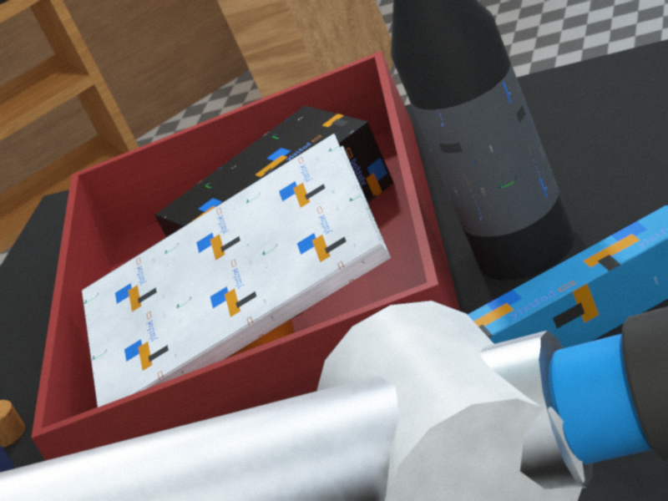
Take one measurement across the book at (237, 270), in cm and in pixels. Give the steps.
True size ≈ 23.6 cm
Edge pixels: (92, 360), (363, 194)
Size in the image = sqrt((363 - 92)^2 + (360 - 194)^2) = 318 px
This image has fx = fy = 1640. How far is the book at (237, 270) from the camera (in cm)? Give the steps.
Depth = focal length * true size / size in the image = 1640 * 23.6 / 318 = 121.7 cm
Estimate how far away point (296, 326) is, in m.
1.253
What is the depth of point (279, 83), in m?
3.421
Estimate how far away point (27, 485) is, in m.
0.749
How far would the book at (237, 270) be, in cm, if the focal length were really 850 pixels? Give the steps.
Depth = focal length * true size / size in the image = 850 * 23.6 / 318 = 63.1 cm
